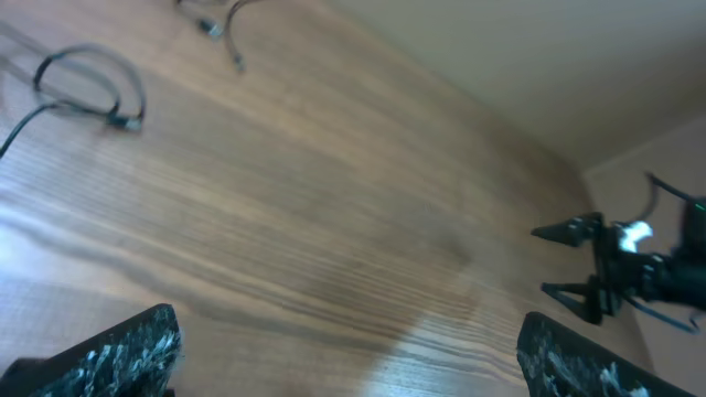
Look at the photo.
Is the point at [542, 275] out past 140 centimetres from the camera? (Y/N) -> N
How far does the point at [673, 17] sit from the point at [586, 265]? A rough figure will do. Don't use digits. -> fifty-four centimetres
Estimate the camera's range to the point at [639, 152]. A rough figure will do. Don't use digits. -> ninety-seven centimetres
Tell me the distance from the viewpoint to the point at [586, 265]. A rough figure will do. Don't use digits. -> eighty-two centimetres
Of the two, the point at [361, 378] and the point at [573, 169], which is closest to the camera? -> the point at [361, 378]
